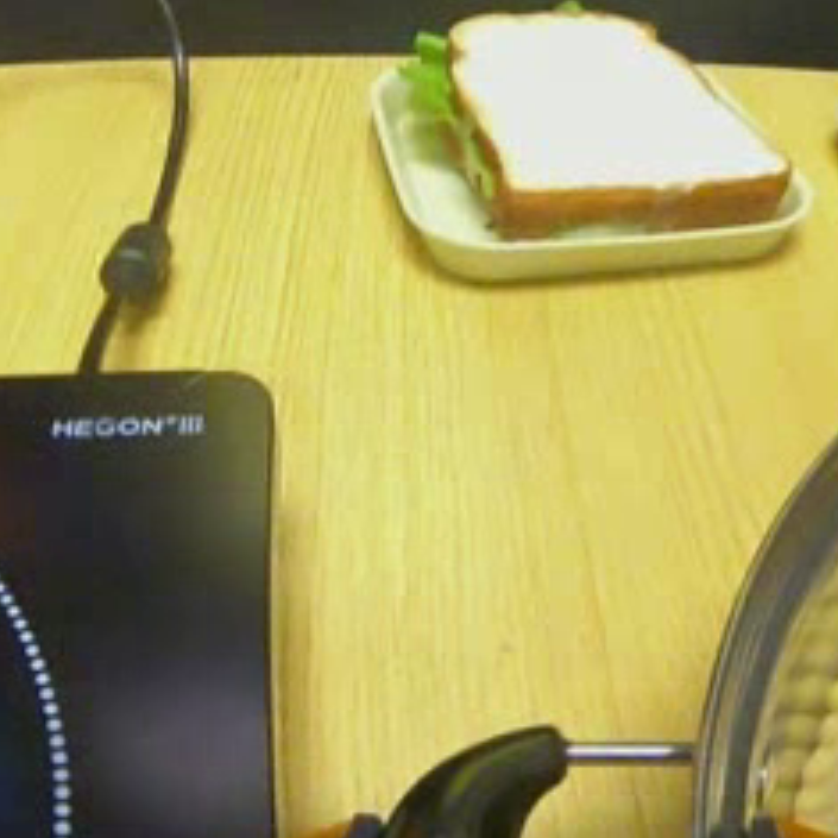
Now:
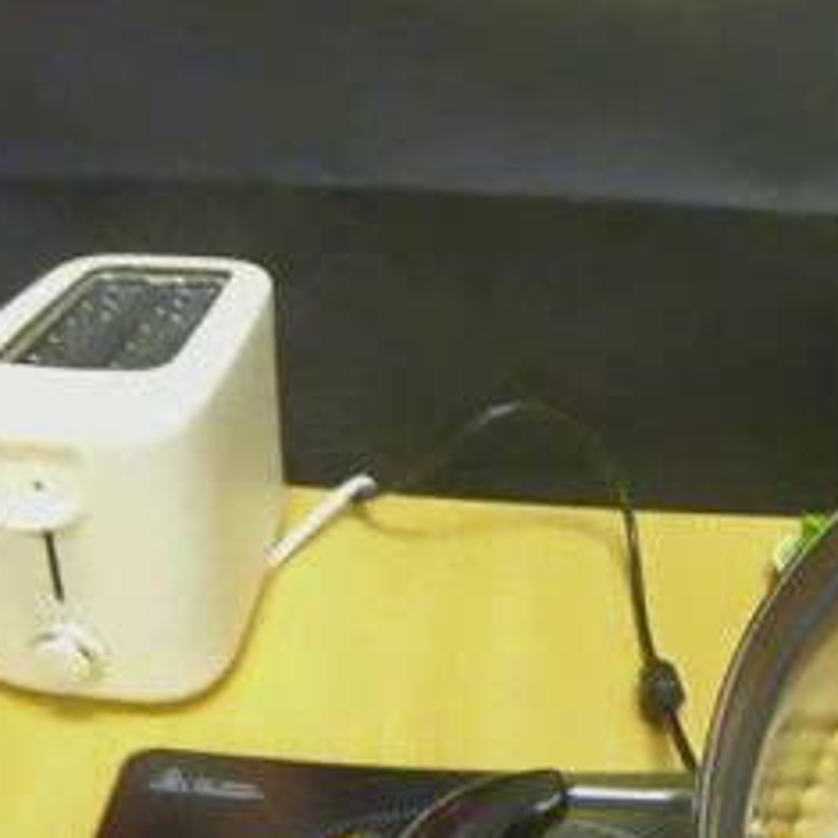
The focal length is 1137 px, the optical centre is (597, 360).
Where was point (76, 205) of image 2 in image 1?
out of view
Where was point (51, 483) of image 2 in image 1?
out of view
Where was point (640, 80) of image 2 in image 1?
out of view
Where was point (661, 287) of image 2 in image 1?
out of view
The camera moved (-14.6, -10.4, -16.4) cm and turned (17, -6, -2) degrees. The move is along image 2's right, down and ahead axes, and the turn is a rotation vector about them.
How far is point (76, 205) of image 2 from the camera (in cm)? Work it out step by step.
Same point in image 1: out of view, so can't triangulate
Estimated depth ≈ 68.2 cm
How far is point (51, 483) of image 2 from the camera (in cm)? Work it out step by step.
Same point in image 1: out of view, so can't triangulate
Estimated depth ≈ 40.1 cm
